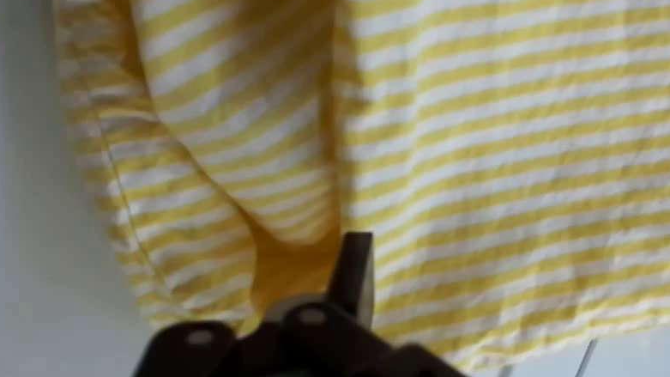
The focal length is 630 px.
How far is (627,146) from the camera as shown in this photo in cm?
17.6

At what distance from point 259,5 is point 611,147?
0.106 metres

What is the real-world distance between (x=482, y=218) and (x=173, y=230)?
0.281 feet

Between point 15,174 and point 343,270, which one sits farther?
point 15,174

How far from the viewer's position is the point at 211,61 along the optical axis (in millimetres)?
156

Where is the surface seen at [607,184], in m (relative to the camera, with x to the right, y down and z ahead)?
(0.081, -0.001, 0.178)

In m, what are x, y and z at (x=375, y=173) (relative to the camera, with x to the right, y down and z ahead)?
(0.011, -0.004, 0.162)

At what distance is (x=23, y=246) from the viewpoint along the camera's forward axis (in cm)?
21.0

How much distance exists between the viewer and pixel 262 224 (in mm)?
190

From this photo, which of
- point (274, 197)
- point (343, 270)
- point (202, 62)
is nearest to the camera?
point (343, 270)

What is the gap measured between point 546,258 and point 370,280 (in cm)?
6.5

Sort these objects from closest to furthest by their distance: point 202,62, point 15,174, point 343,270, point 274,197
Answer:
point 343,270 < point 202,62 < point 274,197 < point 15,174

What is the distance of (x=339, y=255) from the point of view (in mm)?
144

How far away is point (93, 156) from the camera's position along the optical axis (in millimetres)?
173

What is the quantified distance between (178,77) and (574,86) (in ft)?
0.343

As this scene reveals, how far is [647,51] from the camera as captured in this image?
0.169 meters

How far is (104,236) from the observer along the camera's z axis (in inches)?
8.39

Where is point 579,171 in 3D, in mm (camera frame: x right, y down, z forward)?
(72, -5, 177)

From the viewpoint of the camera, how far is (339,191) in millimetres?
167

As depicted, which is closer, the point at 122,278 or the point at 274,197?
the point at 274,197

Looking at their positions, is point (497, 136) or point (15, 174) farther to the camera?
point (15, 174)

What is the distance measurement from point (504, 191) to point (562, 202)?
0.018 metres

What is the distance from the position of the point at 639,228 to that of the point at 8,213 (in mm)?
191
